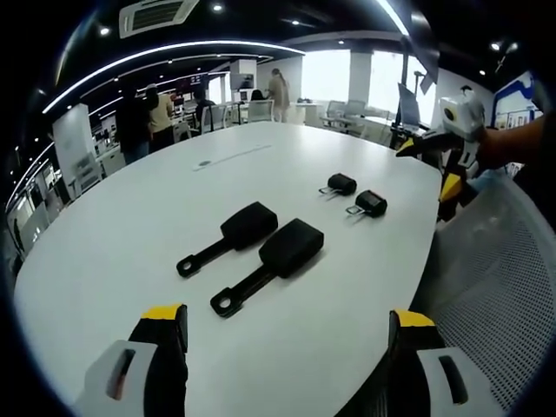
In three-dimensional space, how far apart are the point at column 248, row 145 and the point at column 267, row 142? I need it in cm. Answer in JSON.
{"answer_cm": 7.8}

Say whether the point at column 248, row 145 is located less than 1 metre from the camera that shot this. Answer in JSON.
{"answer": true}

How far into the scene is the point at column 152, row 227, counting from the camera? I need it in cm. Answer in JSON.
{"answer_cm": 27.7}

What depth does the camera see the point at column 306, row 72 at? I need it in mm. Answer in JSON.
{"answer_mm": 3379}

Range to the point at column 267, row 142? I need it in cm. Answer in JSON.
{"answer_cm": 65.5}

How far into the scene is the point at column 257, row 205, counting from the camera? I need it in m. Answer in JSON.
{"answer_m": 0.267}

